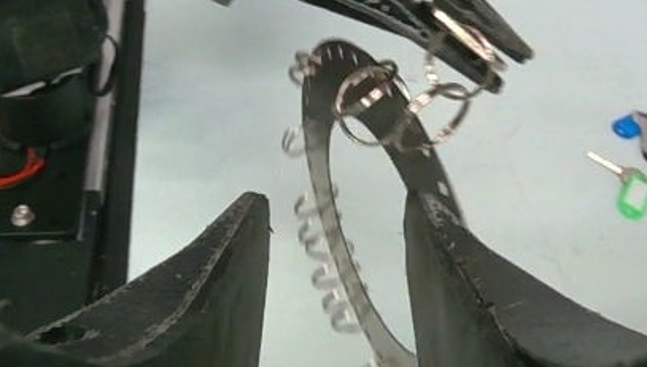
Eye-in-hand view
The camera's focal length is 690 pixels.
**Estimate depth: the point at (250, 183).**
20.7 inches.

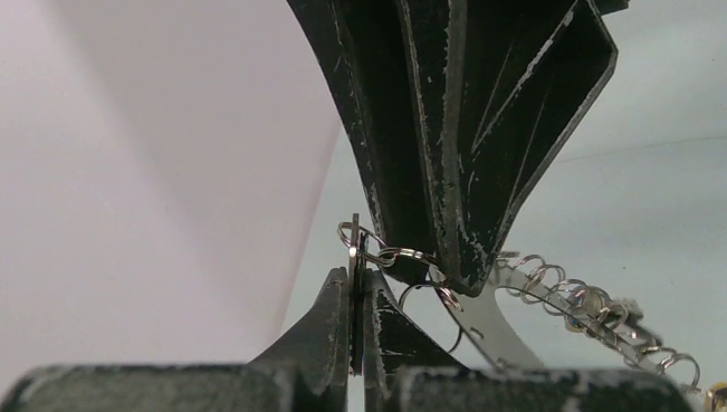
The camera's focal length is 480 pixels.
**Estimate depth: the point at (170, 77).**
26.9 inches.

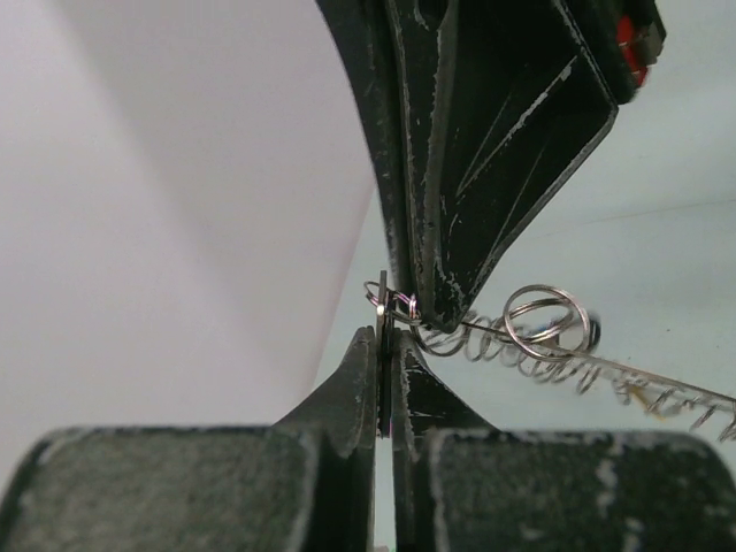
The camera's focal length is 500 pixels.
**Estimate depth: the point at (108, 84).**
25.0 inches.

